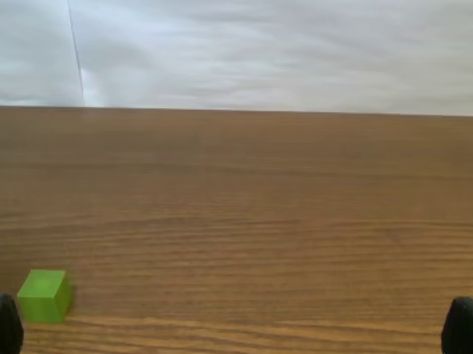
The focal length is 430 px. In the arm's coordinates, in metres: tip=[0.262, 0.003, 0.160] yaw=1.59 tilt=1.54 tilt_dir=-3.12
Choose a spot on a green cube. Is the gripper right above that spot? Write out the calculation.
Green cube: pixel (45, 295)
Spot straight below the gripper: below the picture
Offset right in the picture ≈ -0.131 m
Offset up in the picture ≈ 0.150 m
Picture right, in the arm's axes = (cos(yaw), sin(yaw)) = (cos(1.59), sin(1.59)) = (-0.019, 1.000)
Picture up, in the arm's axes = (-sin(yaw), cos(yaw)) = (-1.000, -0.019)
Move = offset right × picture right + offset up × picture up = -0.131 × (-0.019, 1.000) + 0.150 × (-1.000, -0.019) = (-0.148, -0.134) m
Target = tip + move = (0.262, 0.003) + (-0.148, -0.134) = (0.114, -0.131) m
Distance to move = √((-0.148)² + (-0.134)²) = 0.200 m
Lined up (within 0.02 m)? 0.200 ≥ 0.02, so no
